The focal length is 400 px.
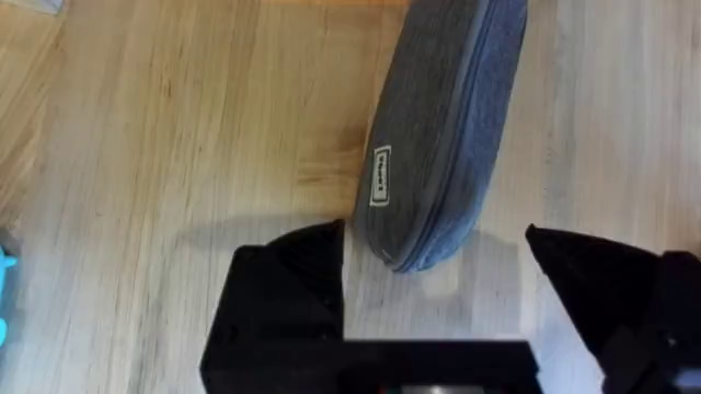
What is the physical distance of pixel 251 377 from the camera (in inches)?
3.75

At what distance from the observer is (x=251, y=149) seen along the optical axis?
29.0cm

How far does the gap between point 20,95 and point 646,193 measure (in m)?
0.468

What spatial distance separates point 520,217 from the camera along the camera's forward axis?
29.6 cm

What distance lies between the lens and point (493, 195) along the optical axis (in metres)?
0.296

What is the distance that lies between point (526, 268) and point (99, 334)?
0.303m

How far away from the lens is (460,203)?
203 mm

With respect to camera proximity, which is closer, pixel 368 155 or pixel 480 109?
pixel 480 109

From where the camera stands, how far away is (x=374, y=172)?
0.258 meters

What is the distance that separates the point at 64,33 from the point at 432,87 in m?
0.272

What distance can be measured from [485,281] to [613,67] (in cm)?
19.8

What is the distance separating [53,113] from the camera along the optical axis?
28.6 centimetres

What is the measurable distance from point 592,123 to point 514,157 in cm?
6.8

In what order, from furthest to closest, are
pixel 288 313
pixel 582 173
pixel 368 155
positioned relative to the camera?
pixel 582 173 → pixel 368 155 → pixel 288 313

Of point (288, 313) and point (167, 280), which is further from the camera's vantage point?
point (167, 280)

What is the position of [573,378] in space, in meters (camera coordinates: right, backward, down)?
(0.161, -0.284, 0.126)

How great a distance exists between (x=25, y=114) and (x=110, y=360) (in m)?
0.184

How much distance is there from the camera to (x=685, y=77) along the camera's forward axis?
0.315 metres

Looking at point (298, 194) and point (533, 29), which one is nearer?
point (298, 194)

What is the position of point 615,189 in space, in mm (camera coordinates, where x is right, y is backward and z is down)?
(203, -302, -8)

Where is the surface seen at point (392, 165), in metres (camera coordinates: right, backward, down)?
(0.027, -0.234, -0.021)

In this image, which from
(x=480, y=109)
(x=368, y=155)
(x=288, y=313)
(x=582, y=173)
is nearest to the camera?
(x=288, y=313)

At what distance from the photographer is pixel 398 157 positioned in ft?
0.757
